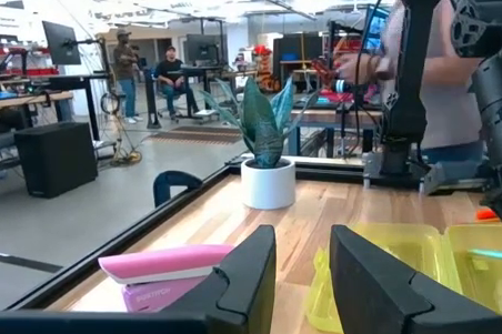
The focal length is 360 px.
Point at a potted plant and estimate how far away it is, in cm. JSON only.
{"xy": [264, 123], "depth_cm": 57.3}
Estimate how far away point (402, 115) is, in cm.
68.7
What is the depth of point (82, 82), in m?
3.590
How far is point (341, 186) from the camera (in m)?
0.736
